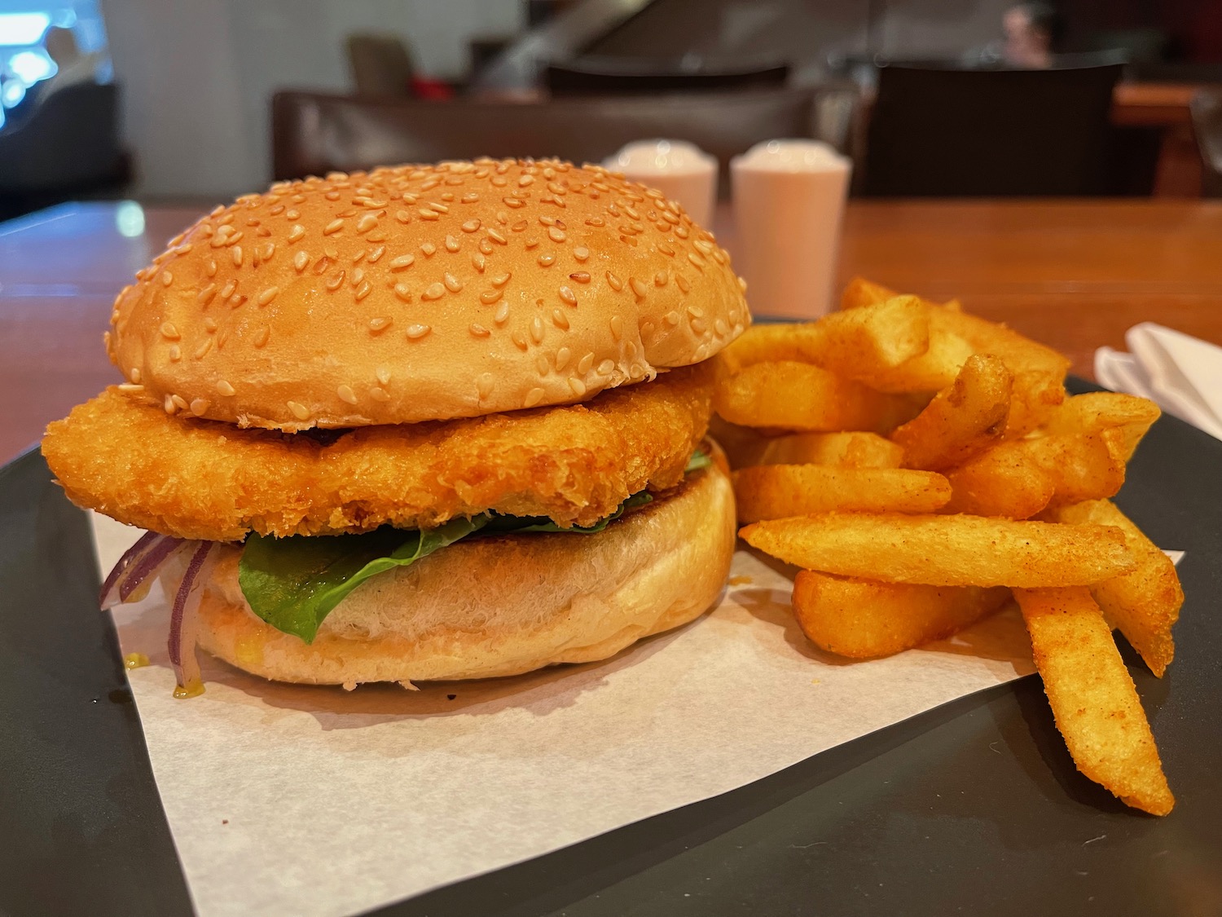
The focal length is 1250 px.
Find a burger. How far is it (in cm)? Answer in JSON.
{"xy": [419, 423], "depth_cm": 22.7}
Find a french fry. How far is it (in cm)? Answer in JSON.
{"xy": [943, 549], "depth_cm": 22.2}
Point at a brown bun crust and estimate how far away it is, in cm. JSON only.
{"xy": [425, 297], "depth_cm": 22.3}
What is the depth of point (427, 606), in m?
0.226
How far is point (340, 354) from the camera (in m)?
0.218
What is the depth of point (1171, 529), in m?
0.271
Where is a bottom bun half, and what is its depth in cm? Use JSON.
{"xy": [500, 601], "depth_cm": 22.7}
